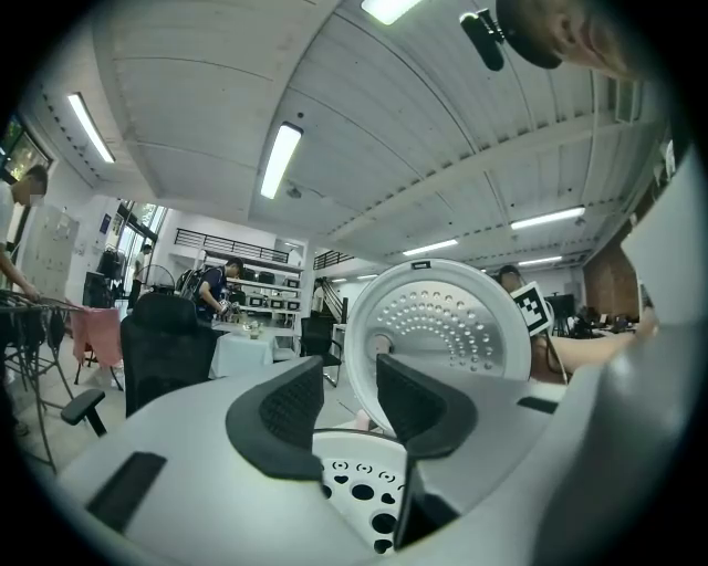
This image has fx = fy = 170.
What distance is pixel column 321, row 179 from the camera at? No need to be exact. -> 2.1 metres
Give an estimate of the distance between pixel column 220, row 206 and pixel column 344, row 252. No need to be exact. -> 2.9 metres
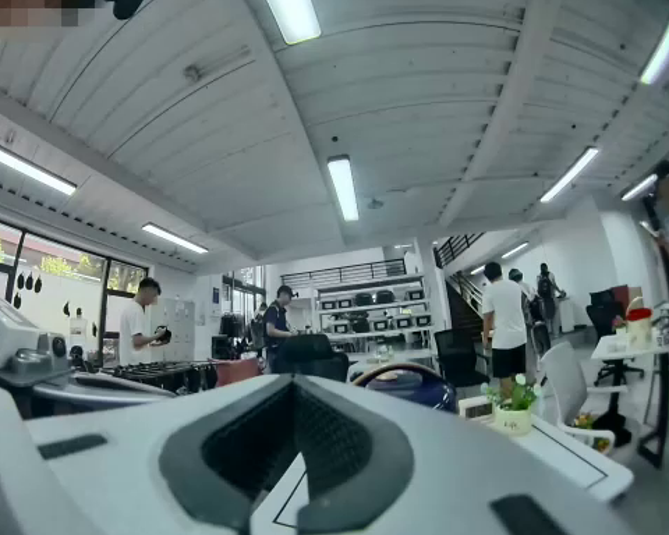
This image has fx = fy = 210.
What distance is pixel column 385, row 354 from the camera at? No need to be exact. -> 2.6 metres
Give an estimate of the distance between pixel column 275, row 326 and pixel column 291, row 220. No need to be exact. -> 1.6 metres
